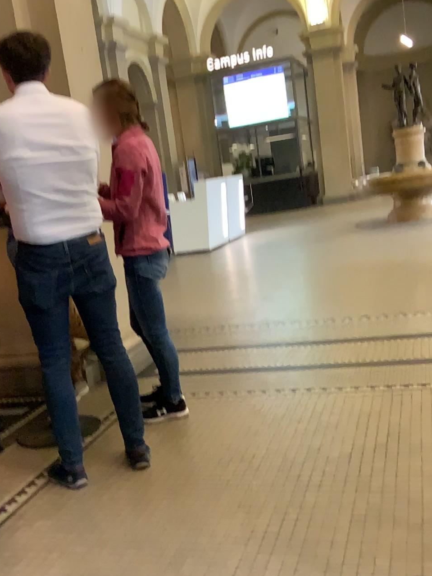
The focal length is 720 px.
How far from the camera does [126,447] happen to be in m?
2.98

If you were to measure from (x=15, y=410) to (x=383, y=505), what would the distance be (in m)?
2.30

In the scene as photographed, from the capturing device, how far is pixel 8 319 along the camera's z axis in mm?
4539

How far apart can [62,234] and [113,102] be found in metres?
0.80

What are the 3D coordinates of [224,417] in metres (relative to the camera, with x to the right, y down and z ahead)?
(0.04, 0.63, 3.49)

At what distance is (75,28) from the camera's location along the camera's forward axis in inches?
180

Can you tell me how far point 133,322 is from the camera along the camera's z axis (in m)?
3.53

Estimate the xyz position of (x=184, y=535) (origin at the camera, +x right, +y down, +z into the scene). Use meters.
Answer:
(-0.11, 0.83, 2.36)

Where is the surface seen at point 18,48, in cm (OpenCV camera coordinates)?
(-75, -91, 277)

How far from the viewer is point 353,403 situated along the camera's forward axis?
3.45 meters

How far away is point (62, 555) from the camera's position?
2315 mm

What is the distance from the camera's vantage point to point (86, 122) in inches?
112

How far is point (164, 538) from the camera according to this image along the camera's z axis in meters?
2.36

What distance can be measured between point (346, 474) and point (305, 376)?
131 cm

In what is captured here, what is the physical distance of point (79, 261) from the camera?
9.34ft
